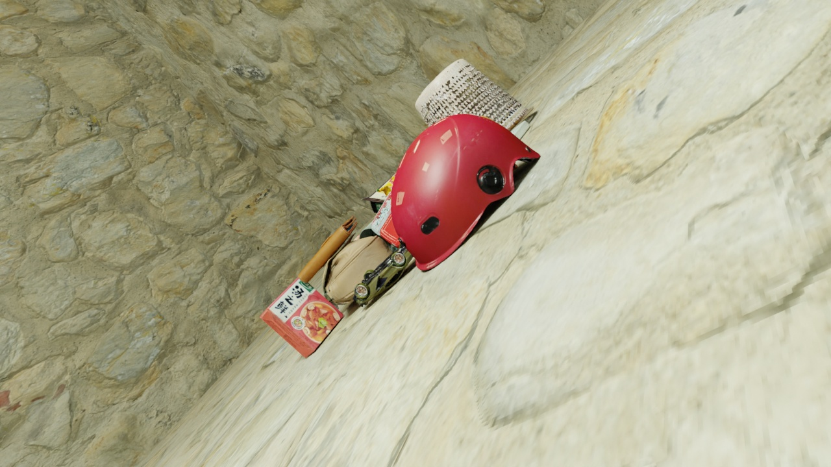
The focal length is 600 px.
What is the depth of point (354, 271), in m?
1.07
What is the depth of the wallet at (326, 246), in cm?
113.3
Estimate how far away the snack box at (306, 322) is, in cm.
110.1
